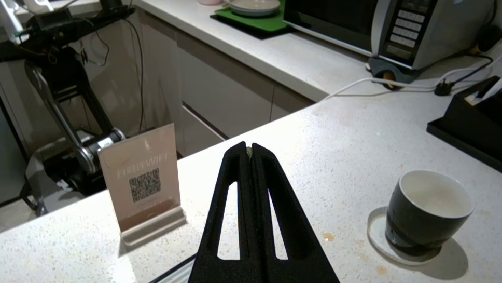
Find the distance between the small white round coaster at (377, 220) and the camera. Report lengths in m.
0.519 meters
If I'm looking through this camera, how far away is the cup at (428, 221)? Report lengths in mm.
414 millimeters
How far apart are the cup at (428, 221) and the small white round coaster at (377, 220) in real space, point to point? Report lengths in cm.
10.7 centimeters
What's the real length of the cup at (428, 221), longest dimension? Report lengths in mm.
119 millimeters
